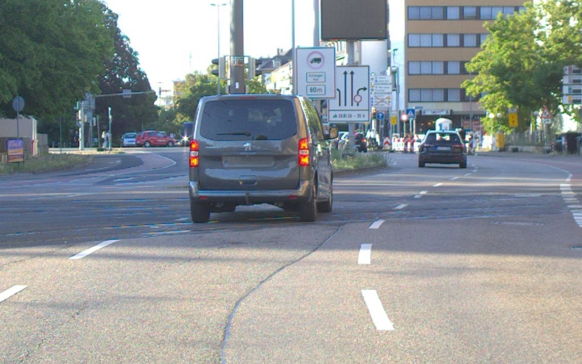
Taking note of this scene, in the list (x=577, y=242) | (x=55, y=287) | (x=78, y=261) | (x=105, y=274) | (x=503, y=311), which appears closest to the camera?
(x=503, y=311)

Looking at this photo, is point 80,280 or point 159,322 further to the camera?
point 80,280

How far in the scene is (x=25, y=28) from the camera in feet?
238

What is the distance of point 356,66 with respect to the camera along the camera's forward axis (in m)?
63.0

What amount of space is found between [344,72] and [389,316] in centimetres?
4183

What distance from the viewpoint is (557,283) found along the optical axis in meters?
16.7

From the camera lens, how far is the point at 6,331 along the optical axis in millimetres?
12307

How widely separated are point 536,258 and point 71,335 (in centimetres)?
833

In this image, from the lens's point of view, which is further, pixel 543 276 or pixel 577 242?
pixel 577 242

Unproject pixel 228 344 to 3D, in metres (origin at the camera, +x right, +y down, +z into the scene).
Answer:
(-0.41, 1.07, 11.82)

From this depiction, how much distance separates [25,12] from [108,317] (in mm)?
62204

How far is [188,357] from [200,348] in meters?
0.41

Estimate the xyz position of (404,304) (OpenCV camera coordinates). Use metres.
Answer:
(0.90, 0.97, 14.34)

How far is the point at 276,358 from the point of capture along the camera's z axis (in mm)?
11128

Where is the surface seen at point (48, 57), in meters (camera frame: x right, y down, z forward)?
(-10.29, -5.25, 75.66)

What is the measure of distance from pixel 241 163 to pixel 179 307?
38.3 feet

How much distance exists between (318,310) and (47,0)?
2362 inches

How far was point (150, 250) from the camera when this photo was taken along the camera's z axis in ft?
64.3

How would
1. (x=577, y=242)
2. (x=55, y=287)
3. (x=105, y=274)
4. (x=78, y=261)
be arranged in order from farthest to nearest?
(x=577, y=242)
(x=78, y=261)
(x=105, y=274)
(x=55, y=287)

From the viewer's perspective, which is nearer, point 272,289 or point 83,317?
point 83,317

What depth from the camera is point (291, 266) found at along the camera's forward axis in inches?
707

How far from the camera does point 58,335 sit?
12129 mm

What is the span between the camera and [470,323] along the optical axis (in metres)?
13.3
